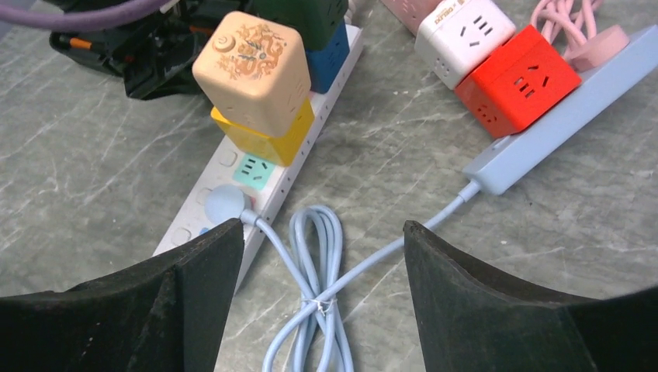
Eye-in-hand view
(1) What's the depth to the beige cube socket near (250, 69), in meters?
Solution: 0.206
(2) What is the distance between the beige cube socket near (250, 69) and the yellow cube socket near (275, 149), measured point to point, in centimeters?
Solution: 7.8
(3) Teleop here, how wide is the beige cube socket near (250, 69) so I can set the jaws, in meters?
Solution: 0.074
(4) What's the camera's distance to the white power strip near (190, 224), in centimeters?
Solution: 29.9
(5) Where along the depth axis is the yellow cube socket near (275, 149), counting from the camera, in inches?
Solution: 10.7
